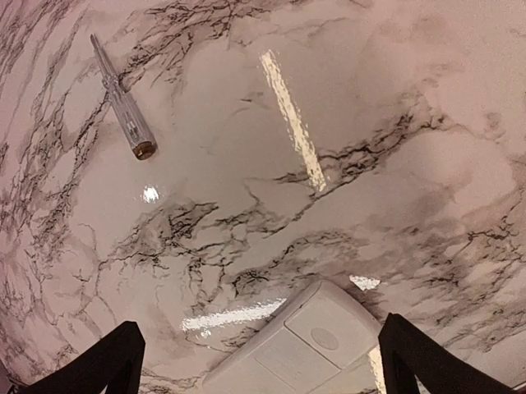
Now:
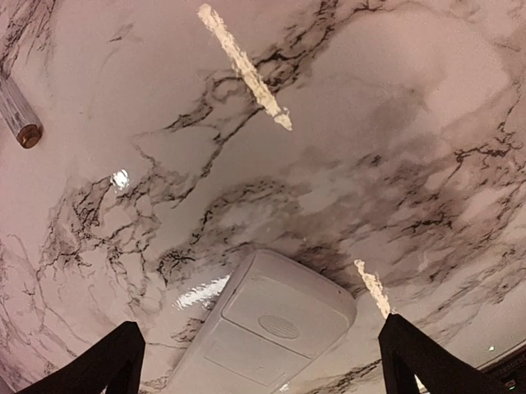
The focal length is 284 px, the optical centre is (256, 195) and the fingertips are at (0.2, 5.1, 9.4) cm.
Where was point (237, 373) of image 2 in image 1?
[276, 377]
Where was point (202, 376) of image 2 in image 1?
[243, 376]
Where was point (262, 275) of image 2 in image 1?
[326, 296]
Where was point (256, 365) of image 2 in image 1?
[296, 370]
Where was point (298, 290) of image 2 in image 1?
[347, 311]
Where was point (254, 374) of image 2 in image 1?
[291, 378]
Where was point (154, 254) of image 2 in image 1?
[235, 270]
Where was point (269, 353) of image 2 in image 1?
[310, 360]
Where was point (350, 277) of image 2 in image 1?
[380, 310]
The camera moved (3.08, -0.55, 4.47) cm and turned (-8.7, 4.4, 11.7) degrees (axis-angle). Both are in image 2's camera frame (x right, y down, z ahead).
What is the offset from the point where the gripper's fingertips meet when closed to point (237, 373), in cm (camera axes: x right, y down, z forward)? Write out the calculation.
Match in image 1: (276, 377)
Lens distortion: large, but it has little effect on this depth
With the camera's turn undone = (276, 377) rotated by (8.7, -4.4, -11.7) degrees = (283, 316)
Parallax in y = 316 - 373 = -57 px
Pixels from centre = 316 - 195 = 121 px
Depth = (focal length × move down - pixels from centre × move ahead) / parallax = (284 × (-0.55) - 121 × 4.47) / (-57) = (-156.2 - 540.87) / (-57) = -697.07 / (-57) = 12.2 cm
Right of the camera ≈ -0.9 cm
Down from the camera ≈ 8.9 cm
From the fingertips = (right, down, depth) - fingertips = (-0.9, 8.9, 12.2) - (0.2, 5.1, 9.4) = (-1.1, 3.8, 2.8) cm
Is that point where the fingertips would close? no
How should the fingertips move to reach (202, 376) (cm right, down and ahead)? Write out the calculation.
Match in image 1: (243, 376)
Lens distortion: large, but it has little effect on this depth
With the camera's turn undone = (243, 376) rotated by (8.7, -4.4, -11.7) degrees = (253, 322)
Parallax in y = 322 - 376 = -54 px
Pixels from centre = 322 - 195 = 127 px
Depth = (focal length × move down - pixels from centre × move ahead) / parallax = (284 × (-0.55) - 127 × 4.47) / (-54) = (-156.2 - 567.69) / (-54) = -723.89 / (-54) = 13.4 cm
Right of the camera ≈ -3.0 cm
Down from the camera ≈ 10.1 cm
From the fingertips = (right, down, depth) - fingertips = (-3.0, 10.1, 13.4) - (0.2, 5.1, 9.4) = (-3.2, 5.0, 4.0) cm
Is that point where the fingertips would close? no
